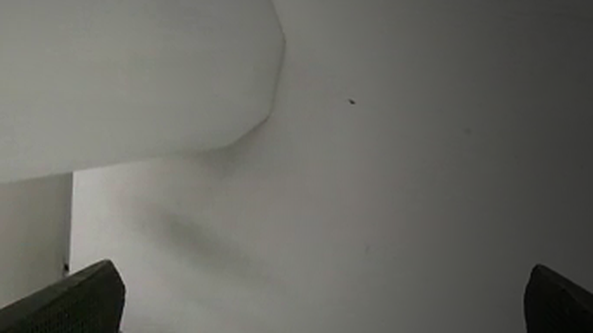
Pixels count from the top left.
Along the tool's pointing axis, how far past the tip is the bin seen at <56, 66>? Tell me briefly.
8.9 inches along the approach axis.

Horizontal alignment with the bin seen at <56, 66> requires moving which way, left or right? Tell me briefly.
Left, judging by the image.

